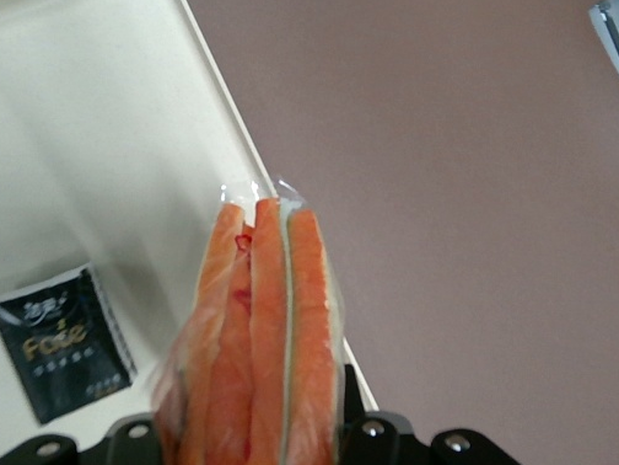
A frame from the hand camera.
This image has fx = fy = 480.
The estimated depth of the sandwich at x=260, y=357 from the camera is 4.7 inches.
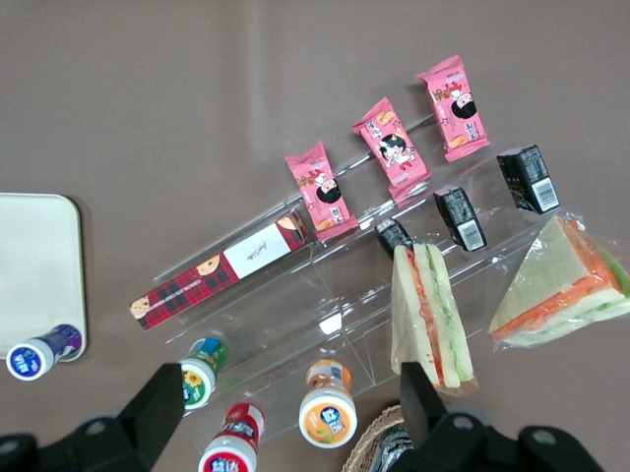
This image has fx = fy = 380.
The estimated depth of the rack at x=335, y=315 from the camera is 22.7 inches.
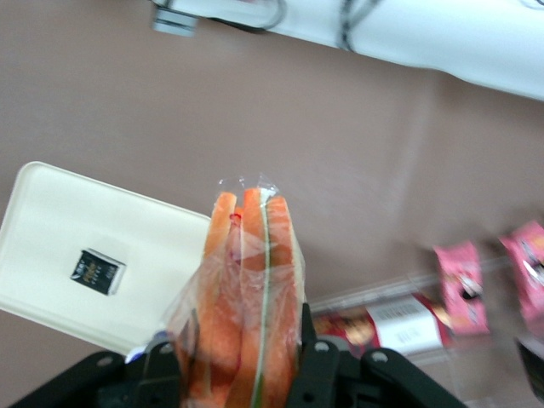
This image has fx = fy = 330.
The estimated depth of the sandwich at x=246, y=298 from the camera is 4.8 inches.
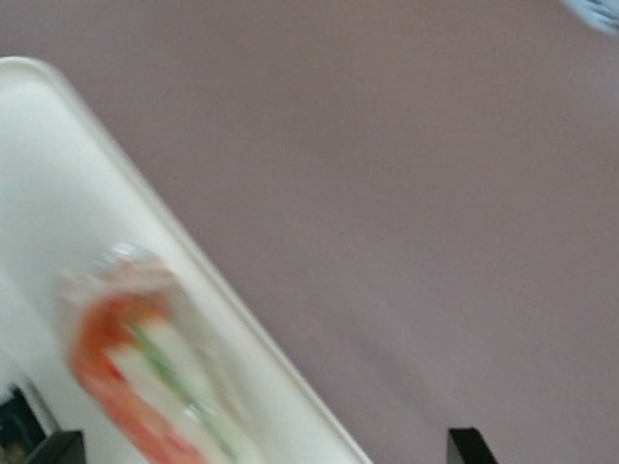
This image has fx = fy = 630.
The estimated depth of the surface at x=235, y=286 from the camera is 14.4 inches.
